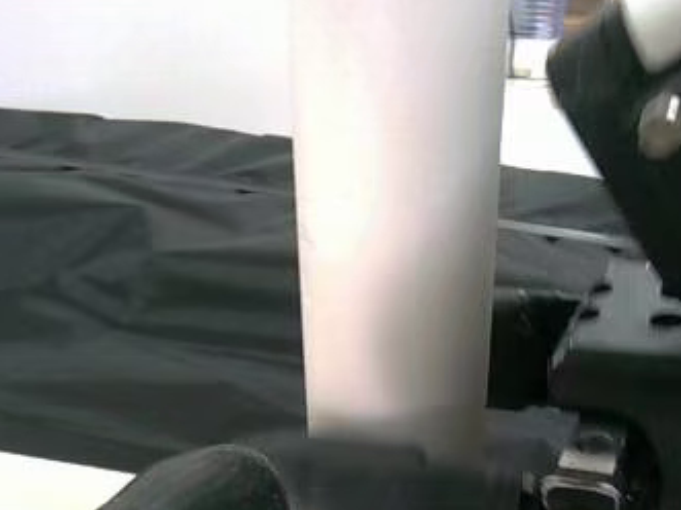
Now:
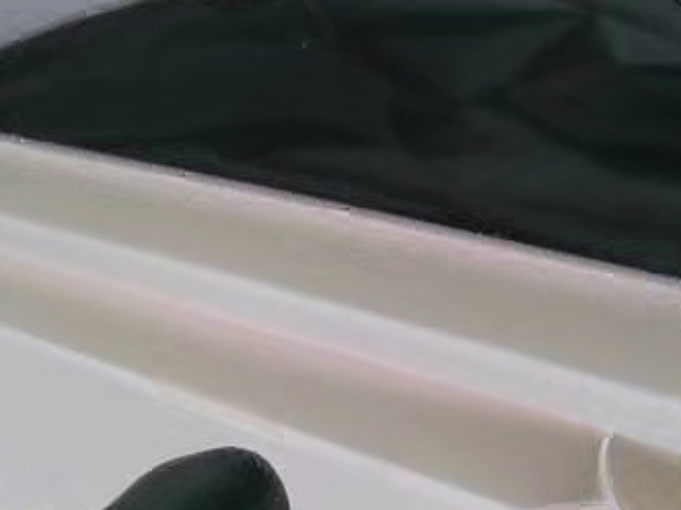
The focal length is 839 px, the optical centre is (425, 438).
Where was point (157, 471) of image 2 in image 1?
on the gripper
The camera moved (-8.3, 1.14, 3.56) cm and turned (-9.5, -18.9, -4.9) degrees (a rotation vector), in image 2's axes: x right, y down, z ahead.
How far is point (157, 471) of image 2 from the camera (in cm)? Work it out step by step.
Same point in image 1: it moves with the camera, so can't triangulate
Depth ≈ 8.5 cm
